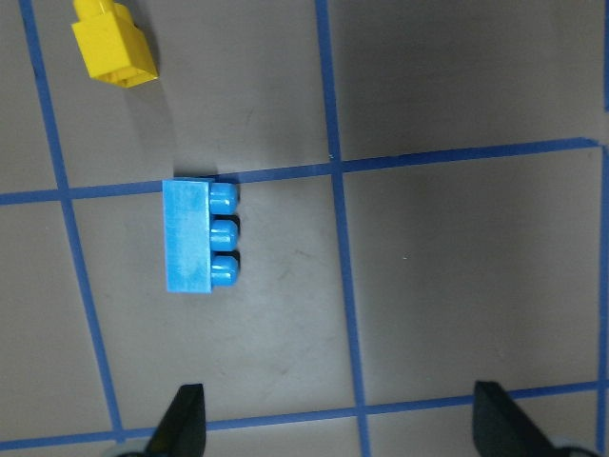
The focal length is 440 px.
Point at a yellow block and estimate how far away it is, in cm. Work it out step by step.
Location: (115, 51)
Edge pixels: (81, 51), (139, 30)
Size in the image = sqrt((139 - 81)^2 + (51 - 30)^2) = 62 px
Physical size: about 4.6 cm
Depth = focal length * physical size / size in the image = 440 * 4.6 / 62 = 32.6 cm
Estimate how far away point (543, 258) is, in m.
0.373
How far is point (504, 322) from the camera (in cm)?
38.5
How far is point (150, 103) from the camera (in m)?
0.348
